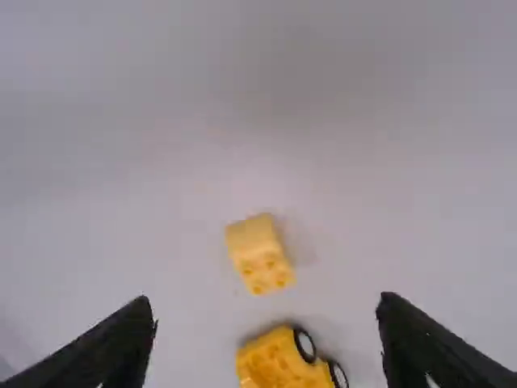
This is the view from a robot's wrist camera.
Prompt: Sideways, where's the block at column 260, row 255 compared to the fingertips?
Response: left by 0.4 cm

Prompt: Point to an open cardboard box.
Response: not in frame

